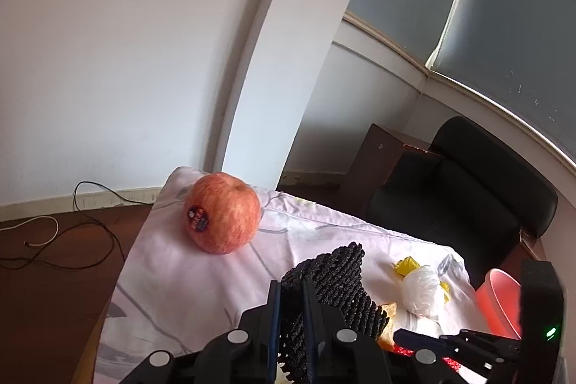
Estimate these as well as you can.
Which side edge, right or left, would the pink bin seen at (497, 286) leave the frame through if it took the longest horizontal path out?
Answer:
Left.
If this photo were rotated a quarter turn clockwise, which part would the pink bin seen at (497, 286) end up in, bottom or top?
Answer:
Bottom.
